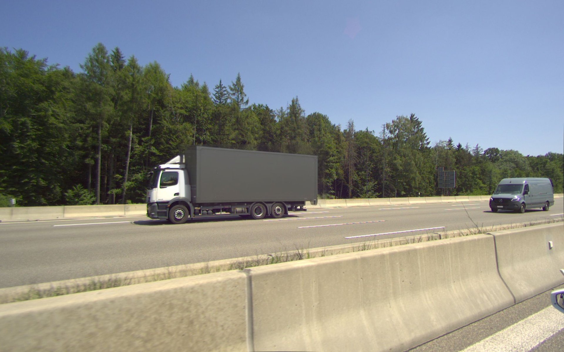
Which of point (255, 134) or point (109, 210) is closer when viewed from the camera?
point (109, 210)

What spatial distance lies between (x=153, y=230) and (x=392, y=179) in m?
72.0

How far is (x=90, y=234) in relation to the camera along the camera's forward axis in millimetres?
11004

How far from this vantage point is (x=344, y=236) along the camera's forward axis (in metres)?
9.87

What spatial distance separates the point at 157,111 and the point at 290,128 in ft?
78.5

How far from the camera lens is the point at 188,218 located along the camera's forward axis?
16.6 metres

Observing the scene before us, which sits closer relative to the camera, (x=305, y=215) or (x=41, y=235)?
(x=41, y=235)

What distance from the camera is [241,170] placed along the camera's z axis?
55.6 ft

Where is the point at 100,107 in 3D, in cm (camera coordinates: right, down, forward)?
(-2608, -968, 4102)

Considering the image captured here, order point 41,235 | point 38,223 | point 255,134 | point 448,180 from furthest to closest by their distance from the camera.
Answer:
point 255,134 > point 448,180 > point 38,223 > point 41,235

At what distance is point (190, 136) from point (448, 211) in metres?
37.8

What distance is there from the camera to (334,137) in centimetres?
6753

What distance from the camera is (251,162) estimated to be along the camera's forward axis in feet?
56.8

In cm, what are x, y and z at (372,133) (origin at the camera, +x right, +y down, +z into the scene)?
(2353, -1159, 7747)

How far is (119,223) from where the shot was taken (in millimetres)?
14535

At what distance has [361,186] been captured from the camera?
65162 mm

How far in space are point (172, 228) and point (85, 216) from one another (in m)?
10.7

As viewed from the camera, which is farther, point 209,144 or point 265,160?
point 209,144

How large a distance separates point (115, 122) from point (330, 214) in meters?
51.6

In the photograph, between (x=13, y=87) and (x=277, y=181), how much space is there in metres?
48.3

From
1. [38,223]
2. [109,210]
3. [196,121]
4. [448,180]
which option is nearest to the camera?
[38,223]

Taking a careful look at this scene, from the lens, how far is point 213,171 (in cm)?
1623

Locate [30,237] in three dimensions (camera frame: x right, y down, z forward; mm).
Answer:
(-9102, 2032, 10372)
